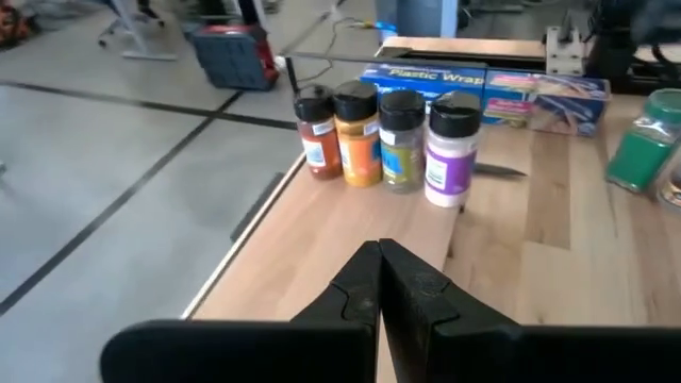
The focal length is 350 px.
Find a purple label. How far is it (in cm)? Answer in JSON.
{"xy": [448, 170], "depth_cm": 32.1}
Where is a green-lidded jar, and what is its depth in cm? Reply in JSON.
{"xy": [651, 136], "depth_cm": 34.5}
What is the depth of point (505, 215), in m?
0.395
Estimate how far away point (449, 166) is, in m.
0.318
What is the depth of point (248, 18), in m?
2.268
